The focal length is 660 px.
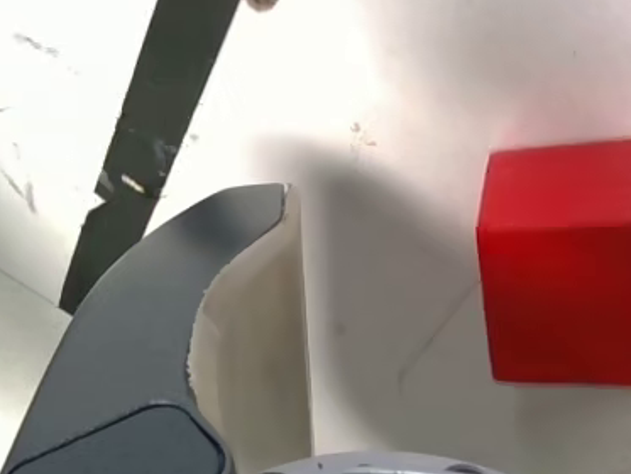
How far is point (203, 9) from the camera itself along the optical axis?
0.168 metres

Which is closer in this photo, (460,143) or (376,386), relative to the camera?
(460,143)

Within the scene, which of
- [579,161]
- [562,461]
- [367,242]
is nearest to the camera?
[579,161]

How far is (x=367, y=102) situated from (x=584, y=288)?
0.072 metres

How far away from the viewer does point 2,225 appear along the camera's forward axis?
22.8 centimetres

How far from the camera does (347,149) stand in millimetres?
176

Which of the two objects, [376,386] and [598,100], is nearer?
[598,100]

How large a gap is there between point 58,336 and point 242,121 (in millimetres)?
125

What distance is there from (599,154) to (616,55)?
2.2 cm

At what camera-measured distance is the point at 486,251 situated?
0.127 metres

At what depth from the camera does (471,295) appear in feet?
0.618

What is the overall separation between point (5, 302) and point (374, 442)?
148 millimetres

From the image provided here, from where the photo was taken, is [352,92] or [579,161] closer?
[579,161]

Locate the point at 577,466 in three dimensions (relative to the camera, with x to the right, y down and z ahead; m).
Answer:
(0.083, 0.073, 0.209)

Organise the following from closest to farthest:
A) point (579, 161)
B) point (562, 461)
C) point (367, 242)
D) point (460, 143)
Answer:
point (579, 161), point (460, 143), point (367, 242), point (562, 461)

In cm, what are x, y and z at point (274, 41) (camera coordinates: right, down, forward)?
(-1.0, -4.9, 16.7)

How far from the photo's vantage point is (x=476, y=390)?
20.5 cm

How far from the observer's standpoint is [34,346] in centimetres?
25.6

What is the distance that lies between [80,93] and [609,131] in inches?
5.61

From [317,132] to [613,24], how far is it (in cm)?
7.3

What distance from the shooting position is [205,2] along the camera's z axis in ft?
0.548

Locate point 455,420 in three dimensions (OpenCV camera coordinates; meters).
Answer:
(0.045, 0.060, 0.214)

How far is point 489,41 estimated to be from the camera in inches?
6.03
